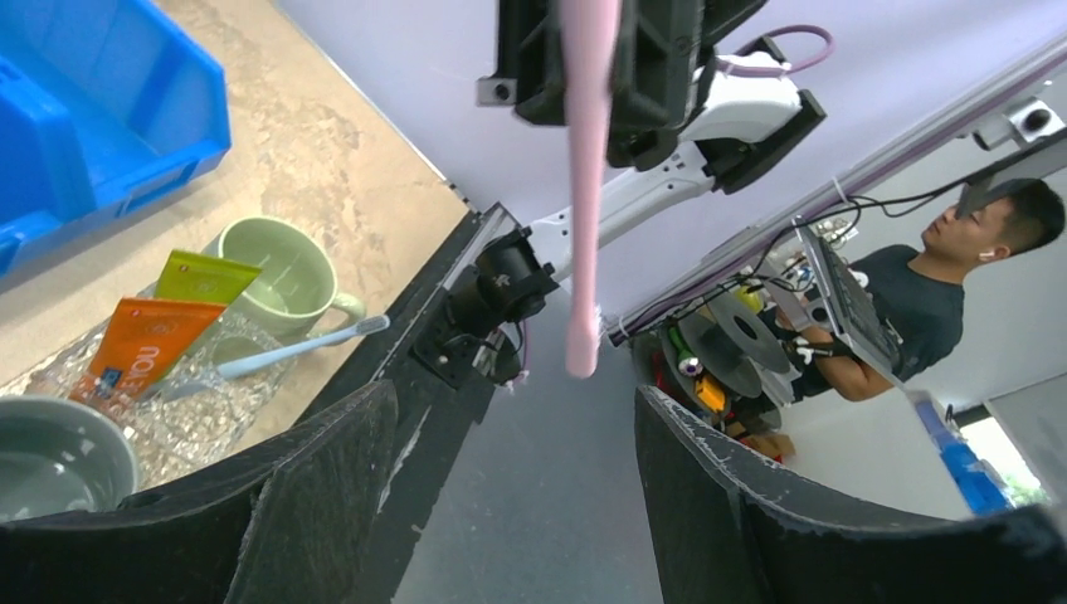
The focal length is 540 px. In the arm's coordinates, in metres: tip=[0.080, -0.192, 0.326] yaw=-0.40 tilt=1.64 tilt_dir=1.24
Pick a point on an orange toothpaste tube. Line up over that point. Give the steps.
Orange toothpaste tube: pixel (157, 326)
Where the gripper would land: below the picture
Gap right in the picture: about -0.080 m
Gap up in the picture: about 0.101 m
Picture right, in the arm's axes = (cos(yaw), sin(yaw)) = (cos(-0.40), sin(-0.40)) = (0.921, -0.389)
Picture up, in the arm's axes = (-sin(yaw), cos(yaw)) = (0.389, 0.921)
Move = gap right * picture right + gap up * picture up = -0.080 * (0.921, -0.389) + 0.101 * (0.389, 0.921) = (-0.034, 0.124) m
Target = tip + move = (0.080, -0.192) + (-0.034, 0.124) = (0.046, -0.068) m
Distance to move = sqrt((-0.034)^2 + 0.124^2) = 0.129 m
Lined up before moving (within 0.02 m)? 0.129 >= 0.02, so no
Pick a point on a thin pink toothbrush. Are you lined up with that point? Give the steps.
Thin pink toothbrush: pixel (598, 37)
Where the gripper would land: below the picture
Gap right in the picture: about -0.045 m
Gap up in the picture: about 0.031 m
Picture right, in the arm's axes = (cos(yaw), sin(yaw)) = (cos(-0.40), sin(-0.40)) = (0.921, -0.389)
Picture up, in the arm's axes = (-sin(yaw), cos(yaw)) = (0.389, 0.921)
Move = gap right * picture right + gap up * picture up = -0.045 * (0.921, -0.389) + 0.031 * (0.389, 0.921) = (-0.029, 0.046) m
Target = tip + move = (0.080, -0.192) + (-0.029, 0.046) = (0.051, -0.146) m
Distance to move = sqrt((-0.029)^2 + 0.046^2) = 0.054 m
Lined up (within 0.02 m)? 0.054 >= 0.02, so no
